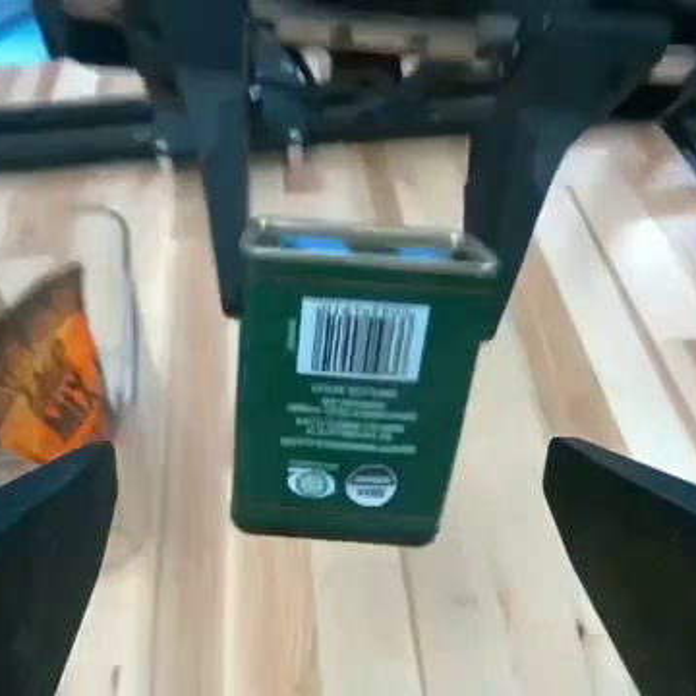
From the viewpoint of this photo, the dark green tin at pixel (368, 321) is 0.142 m away.
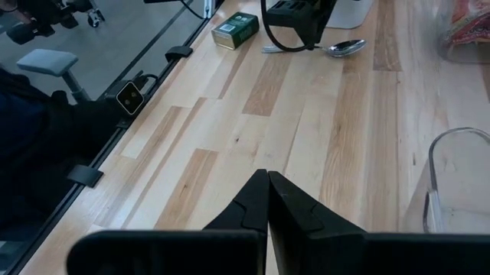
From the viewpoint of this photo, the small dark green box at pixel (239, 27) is 0.481 m away.
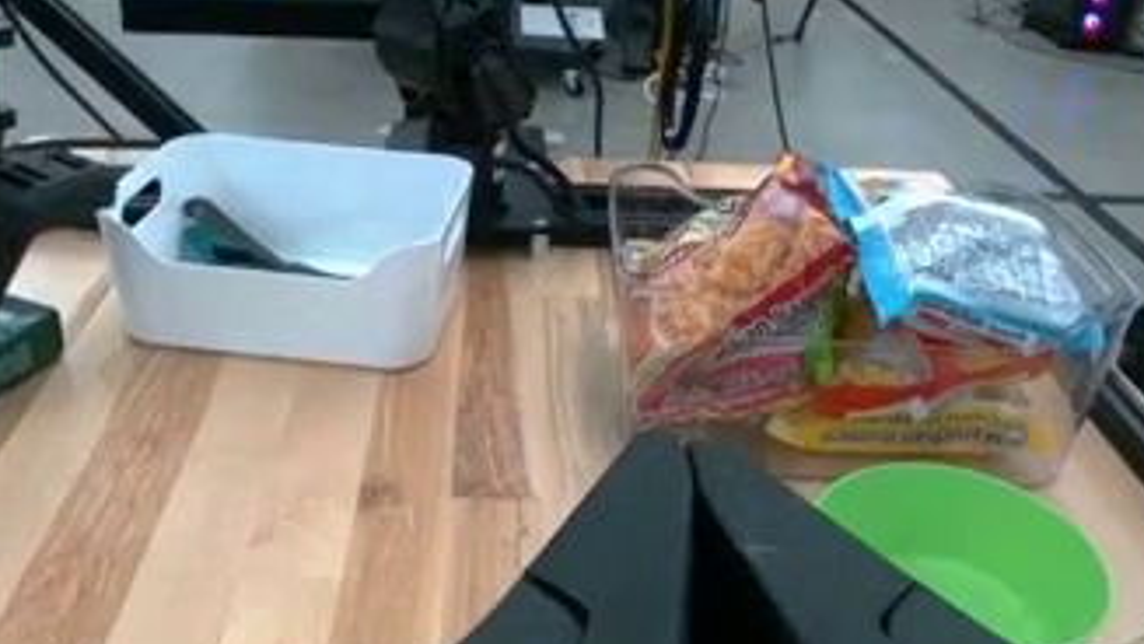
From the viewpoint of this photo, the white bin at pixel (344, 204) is 0.724 m away.
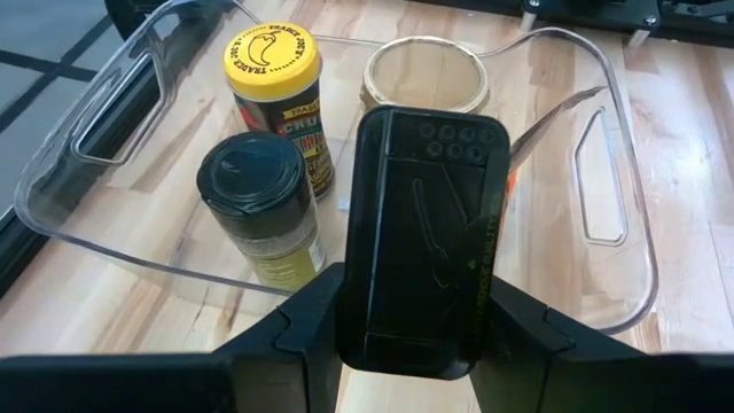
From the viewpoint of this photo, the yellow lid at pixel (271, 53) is 0.184 m away.
